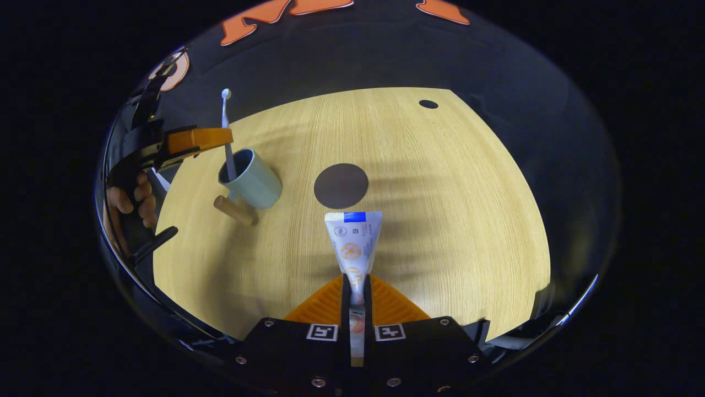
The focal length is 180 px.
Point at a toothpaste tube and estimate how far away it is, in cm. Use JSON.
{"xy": [353, 242], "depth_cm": 13.4}
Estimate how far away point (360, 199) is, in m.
0.267
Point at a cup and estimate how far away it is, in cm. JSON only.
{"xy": [250, 179], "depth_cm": 22.0}
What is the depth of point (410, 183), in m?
0.267
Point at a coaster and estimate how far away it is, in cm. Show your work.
Location: (341, 186)
Opposite edges: (316, 198), (366, 173)
Apparent size = √((366 - 316)² + (198 - 173)²) = 56 px
Real size ≈ 9.2 cm
Depth = focal length · real size / apparent size = 180 · 9.2 / 56 = 29.6 cm
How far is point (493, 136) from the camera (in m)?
0.291
